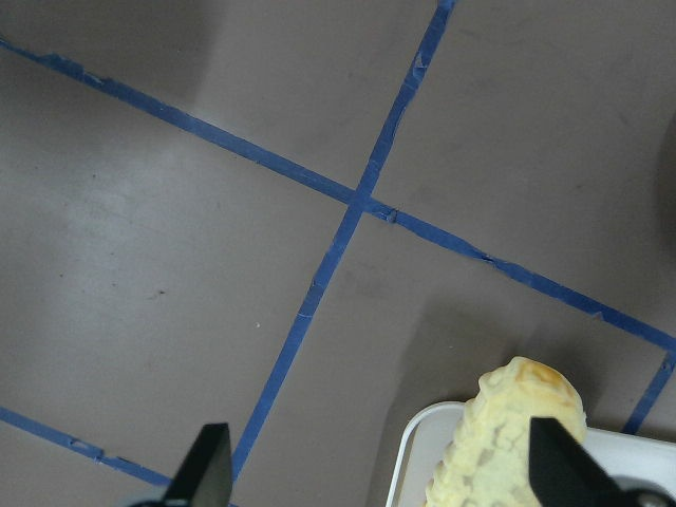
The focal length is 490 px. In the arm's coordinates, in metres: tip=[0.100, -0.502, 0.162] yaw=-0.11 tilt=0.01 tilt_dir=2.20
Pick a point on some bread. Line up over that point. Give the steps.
Bread: pixel (482, 472)
Spot straight below the gripper: (360, 314)
Offset right in the picture ≈ 0.069 m
Offset up in the picture ≈ -0.086 m
Picture right, in the arm's axes = (cos(yaw), sin(yaw)) = (cos(-0.11), sin(-0.11)) = (0.994, -0.110)
Picture up, in the arm's axes = (-sin(yaw), cos(yaw)) = (0.110, 0.994)
Move = offset right × picture right + offset up × picture up = 0.069 × (0.994, -0.110) + (-0.086) × (0.110, 0.994) = (0.059, -0.093) m
New position = tip + move = (0.100, -0.502) + (0.059, -0.093) = (0.159, -0.595) m
Distance to move = √(0.059² + (-0.093)²) = 0.110 m
Already lined up (within 0.02 m)? 0.110 ≥ 0.02, so no
